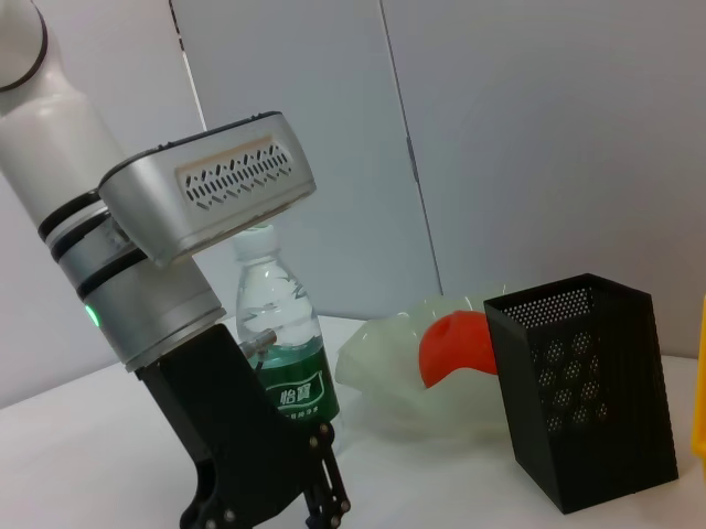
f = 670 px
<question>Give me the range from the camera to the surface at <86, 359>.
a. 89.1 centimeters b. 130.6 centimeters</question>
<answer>a</answer>
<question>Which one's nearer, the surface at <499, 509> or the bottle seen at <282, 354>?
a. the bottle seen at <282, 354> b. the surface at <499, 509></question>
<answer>b</answer>
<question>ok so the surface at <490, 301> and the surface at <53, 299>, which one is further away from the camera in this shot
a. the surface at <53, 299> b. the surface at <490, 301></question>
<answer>a</answer>
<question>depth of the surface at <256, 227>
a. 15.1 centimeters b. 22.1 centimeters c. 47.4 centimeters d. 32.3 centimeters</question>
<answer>c</answer>
